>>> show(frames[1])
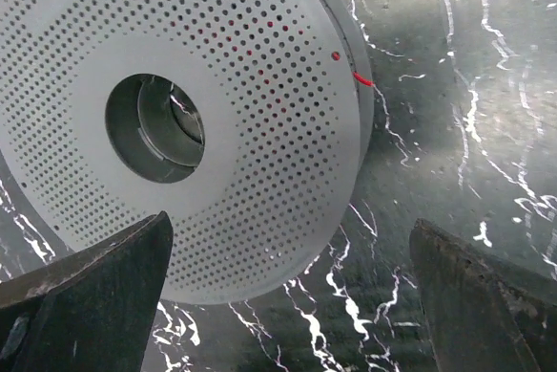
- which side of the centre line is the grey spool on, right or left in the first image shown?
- left
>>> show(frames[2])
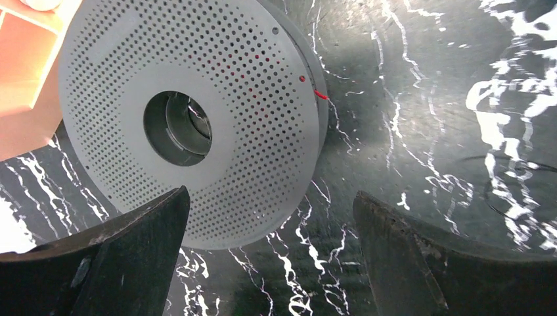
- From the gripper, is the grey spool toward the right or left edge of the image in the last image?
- left
